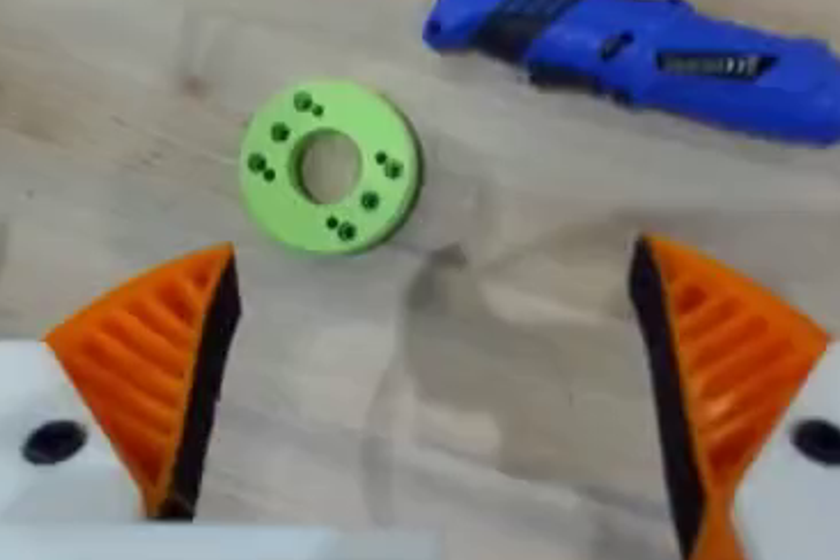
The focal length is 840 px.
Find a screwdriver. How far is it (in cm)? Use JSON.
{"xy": [646, 49], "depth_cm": 37.4}
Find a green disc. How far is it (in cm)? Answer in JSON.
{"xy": [329, 170], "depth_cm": 42.9}
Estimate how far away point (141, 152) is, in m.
0.445
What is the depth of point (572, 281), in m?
0.413
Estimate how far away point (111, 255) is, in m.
0.444
